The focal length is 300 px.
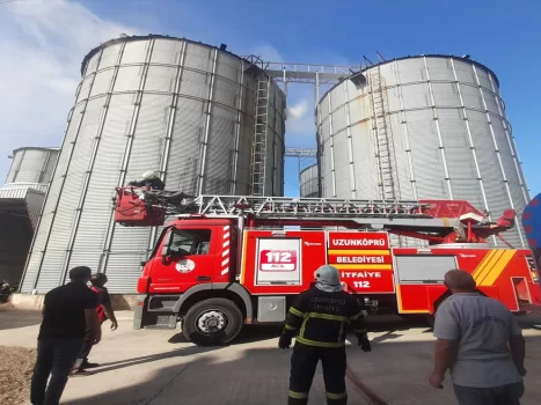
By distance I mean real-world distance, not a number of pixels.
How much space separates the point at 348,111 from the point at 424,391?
19.5 meters

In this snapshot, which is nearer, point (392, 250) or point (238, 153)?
point (392, 250)

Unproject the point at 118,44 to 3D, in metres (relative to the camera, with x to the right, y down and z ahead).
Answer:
(-9.24, -9.85, 20.18)

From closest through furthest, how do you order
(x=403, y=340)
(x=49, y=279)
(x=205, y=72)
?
(x=403, y=340)
(x=49, y=279)
(x=205, y=72)

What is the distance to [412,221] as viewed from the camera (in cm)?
875

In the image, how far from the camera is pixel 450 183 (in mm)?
15739

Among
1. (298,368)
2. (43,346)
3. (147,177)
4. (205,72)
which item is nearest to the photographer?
(298,368)

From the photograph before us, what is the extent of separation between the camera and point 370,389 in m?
3.94

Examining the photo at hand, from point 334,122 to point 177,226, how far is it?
1702 cm

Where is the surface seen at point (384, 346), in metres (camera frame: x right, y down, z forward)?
(2.48, 3.12, 6.26)

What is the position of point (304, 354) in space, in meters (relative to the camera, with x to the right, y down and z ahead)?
(0.34, 1.45, 2.86)

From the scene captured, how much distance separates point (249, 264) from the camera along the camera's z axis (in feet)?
24.4

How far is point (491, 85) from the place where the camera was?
18.6m

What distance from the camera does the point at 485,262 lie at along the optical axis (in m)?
7.08

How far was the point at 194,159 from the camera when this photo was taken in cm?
1772

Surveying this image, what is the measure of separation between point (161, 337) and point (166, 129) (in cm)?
1258

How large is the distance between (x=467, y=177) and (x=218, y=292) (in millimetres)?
15309

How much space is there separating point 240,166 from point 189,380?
50.1ft

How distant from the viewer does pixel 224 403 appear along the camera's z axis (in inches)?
150

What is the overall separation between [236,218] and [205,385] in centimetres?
452

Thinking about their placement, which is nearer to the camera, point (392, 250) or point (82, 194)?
point (392, 250)

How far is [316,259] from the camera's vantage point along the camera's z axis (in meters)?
7.41

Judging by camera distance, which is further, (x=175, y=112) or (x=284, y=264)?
(x=175, y=112)
